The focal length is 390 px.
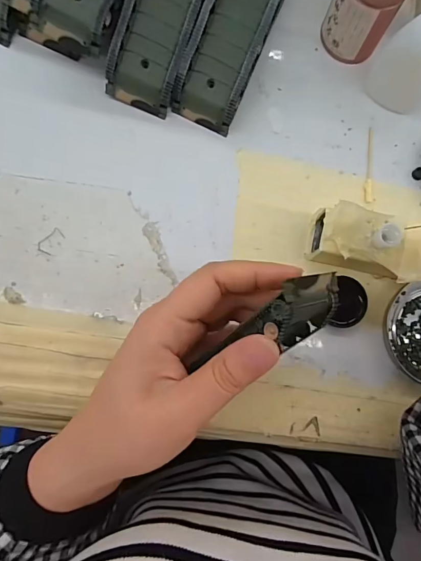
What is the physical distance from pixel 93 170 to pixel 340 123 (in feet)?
0.601

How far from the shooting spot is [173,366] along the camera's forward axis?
191 mm

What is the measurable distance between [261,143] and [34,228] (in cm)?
16.7

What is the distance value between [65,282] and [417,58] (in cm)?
27.6

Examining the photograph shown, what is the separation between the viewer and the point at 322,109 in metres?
0.295

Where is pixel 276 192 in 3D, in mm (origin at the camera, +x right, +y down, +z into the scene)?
(49, -64, 286)

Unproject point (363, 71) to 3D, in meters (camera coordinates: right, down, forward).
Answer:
(0.119, -0.161, 0.299)

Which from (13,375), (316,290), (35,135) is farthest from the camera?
(35,135)

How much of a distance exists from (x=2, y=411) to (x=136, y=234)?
140mm

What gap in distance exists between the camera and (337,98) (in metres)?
0.296

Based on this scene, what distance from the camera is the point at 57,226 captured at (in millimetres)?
279

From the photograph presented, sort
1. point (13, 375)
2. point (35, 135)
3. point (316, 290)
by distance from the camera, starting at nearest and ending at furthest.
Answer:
point (316, 290) → point (13, 375) → point (35, 135)

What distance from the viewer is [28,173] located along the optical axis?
0.284 m

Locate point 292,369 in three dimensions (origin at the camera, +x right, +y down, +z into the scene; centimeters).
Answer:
(5.8, 6.2, 26.8)

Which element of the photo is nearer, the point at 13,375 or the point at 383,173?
the point at 13,375

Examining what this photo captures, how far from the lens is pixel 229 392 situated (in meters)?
0.176

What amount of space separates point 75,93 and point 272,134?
0.459 feet

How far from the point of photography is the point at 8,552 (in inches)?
8.38

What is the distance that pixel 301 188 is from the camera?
286 mm

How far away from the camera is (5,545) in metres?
0.213

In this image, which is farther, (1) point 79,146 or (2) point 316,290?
(1) point 79,146
